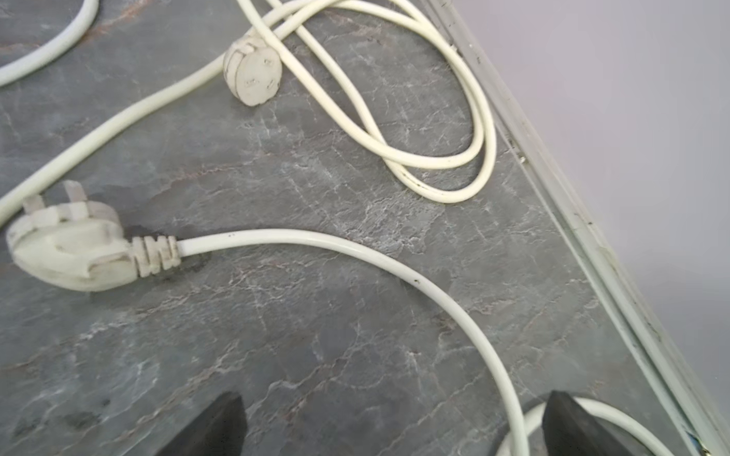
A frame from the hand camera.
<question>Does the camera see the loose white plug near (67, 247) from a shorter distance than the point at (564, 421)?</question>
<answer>no</answer>
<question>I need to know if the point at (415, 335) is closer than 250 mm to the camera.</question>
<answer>yes</answer>
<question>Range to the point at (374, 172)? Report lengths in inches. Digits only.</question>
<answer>9</answer>
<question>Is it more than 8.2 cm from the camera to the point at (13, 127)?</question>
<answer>yes</answer>
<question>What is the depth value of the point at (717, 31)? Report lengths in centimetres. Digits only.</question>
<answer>18</answer>
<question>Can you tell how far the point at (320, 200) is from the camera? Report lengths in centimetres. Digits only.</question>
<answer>20</answer>
